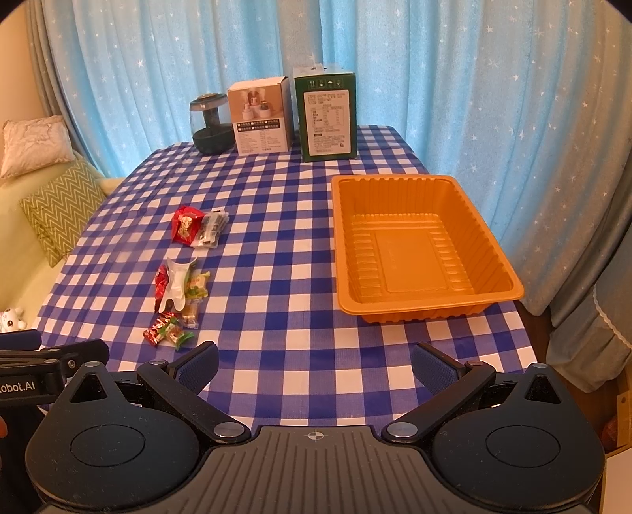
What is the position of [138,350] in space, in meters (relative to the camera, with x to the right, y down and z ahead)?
(-0.236, 0.102, 0.333)

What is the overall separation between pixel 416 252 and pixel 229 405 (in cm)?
33.0

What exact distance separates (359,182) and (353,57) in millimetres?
566

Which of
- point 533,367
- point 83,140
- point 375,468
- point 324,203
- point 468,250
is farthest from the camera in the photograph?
point 83,140

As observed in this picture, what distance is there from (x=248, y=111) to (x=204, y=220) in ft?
1.091

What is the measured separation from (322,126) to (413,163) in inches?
8.78

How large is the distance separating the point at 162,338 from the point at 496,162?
102.2 cm

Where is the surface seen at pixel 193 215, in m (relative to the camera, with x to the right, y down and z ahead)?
(-0.209, -0.100, 0.470)

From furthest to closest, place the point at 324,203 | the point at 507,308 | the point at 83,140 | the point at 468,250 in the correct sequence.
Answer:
1. the point at 83,140
2. the point at 324,203
3. the point at 468,250
4. the point at 507,308

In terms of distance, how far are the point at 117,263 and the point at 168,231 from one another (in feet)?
0.381

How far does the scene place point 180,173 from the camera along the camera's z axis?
2.217ft

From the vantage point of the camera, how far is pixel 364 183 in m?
0.464

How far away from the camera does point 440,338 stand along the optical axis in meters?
0.323

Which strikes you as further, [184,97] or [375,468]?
[184,97]

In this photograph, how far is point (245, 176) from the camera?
0.624m

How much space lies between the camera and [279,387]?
298mm

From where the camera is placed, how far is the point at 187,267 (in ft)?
1.336

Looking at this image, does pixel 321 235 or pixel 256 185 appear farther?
pixel 256 185

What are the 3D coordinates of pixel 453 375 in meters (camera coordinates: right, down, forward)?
(0.046, 0.034, 0.088)

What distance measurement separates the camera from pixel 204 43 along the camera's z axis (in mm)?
730

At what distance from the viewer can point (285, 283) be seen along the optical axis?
1.321 ft

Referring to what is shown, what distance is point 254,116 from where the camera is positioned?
640 millimetres

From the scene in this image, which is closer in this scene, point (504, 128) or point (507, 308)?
point (507, 308)
